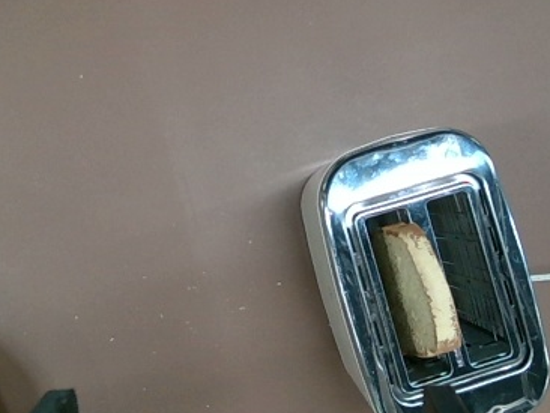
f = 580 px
What's the spatial distance between the bread @ (420, 290) and the surface at (305, 329)?
Just about 9.3 inches.
So how far away from us is the bread @ (420, 290) in this picture?
Roughly 16.8 inches from the viewpoint.
Give me the depth of the surface at (526, 71).
I'd say 25.9 inches.
